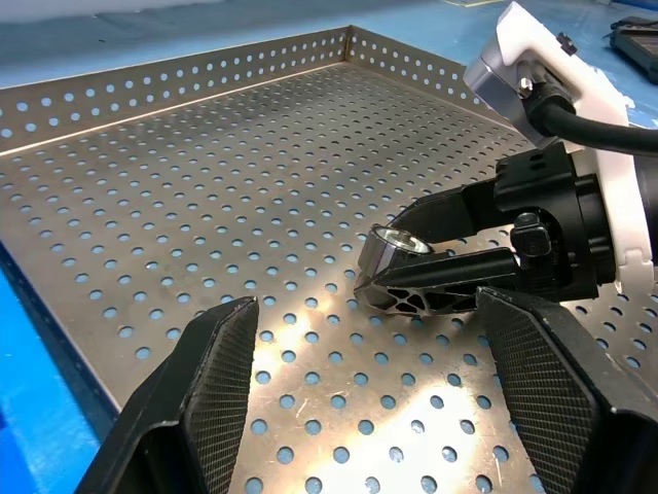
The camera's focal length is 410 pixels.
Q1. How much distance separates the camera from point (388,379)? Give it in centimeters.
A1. 17.6 centimetres

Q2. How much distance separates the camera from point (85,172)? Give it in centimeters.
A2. 26.3 centimetres

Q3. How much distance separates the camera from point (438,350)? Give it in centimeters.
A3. 19.0 centimetres

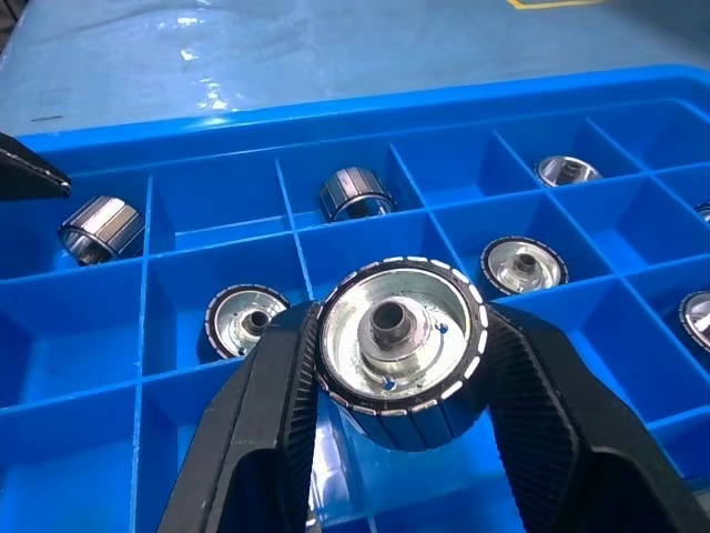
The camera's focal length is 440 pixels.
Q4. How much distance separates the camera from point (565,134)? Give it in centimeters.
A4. 23.5 centimetres

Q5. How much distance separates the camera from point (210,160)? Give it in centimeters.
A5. 18.8 centimetres

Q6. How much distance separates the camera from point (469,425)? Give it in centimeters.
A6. 9.0 centimetres

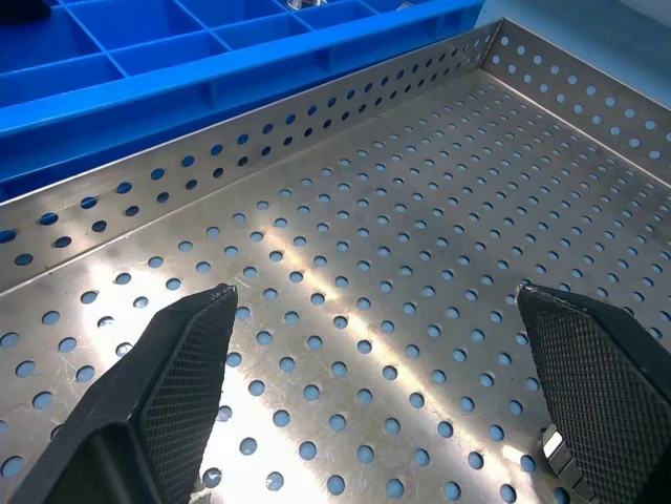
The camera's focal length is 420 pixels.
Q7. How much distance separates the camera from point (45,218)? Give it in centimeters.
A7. 18.0 centimetres

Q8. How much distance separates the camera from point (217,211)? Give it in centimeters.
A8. 23.3 centimetres

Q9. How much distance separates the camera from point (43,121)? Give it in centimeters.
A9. 16.8 centimetres

